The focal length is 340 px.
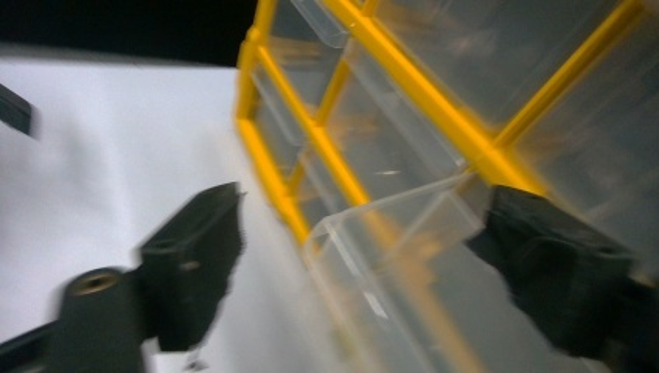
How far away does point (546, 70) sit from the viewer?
14.1 cm

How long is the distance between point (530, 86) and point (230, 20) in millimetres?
523

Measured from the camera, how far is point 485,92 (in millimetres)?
164

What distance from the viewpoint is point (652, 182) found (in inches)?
4.74

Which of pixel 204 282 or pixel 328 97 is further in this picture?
pixel 328 97

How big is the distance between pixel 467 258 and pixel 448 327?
0.151 feet

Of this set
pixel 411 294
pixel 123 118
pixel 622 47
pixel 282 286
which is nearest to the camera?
pixel 622 47

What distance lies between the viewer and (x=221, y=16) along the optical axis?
21.27 inches

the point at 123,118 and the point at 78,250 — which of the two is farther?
the point at 123,118

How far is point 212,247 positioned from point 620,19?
155 millimetres

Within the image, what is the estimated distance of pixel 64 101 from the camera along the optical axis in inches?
14.03

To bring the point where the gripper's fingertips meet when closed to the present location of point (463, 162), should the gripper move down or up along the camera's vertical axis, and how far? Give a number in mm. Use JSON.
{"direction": "up", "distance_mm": 21}

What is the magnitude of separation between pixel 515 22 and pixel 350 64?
0.101 meters

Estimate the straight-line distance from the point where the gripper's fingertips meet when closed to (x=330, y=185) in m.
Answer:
0.156

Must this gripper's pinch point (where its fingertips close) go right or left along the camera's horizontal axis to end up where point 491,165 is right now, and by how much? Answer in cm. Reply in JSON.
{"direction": "right", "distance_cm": 6.8}

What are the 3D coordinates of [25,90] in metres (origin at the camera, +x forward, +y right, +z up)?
(0.349, -0.315, 0.100)

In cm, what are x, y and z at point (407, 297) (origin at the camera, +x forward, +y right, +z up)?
(21.5, 5.1, -7.1)

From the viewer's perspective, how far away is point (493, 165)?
6.24 inches

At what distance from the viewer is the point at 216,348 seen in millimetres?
258

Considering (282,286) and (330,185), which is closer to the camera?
(330,185)

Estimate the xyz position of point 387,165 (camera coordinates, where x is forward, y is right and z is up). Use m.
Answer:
(0.226, 0.040, 0.014)

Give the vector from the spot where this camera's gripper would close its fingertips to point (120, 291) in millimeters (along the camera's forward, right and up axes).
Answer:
(-52, -46, -11)

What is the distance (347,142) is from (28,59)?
0.386m

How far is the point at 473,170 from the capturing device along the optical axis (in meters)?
0.167

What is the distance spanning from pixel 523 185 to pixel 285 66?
9.16 inches

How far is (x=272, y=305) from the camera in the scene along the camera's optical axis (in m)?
0.294

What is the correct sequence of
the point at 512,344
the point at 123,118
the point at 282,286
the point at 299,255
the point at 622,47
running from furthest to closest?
the point at 123,118, the point at 299,255, the point at 282,286, the point at 512,344, the point at 622,47
